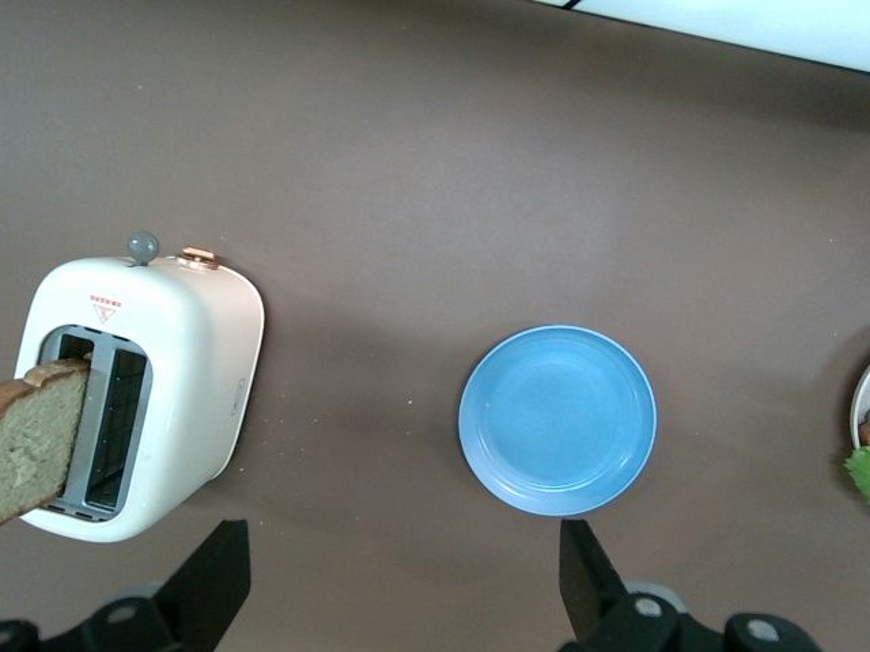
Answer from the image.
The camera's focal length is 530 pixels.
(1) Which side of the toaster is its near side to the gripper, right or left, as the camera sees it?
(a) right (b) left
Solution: (a)
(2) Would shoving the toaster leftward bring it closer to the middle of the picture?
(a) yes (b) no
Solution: (b)
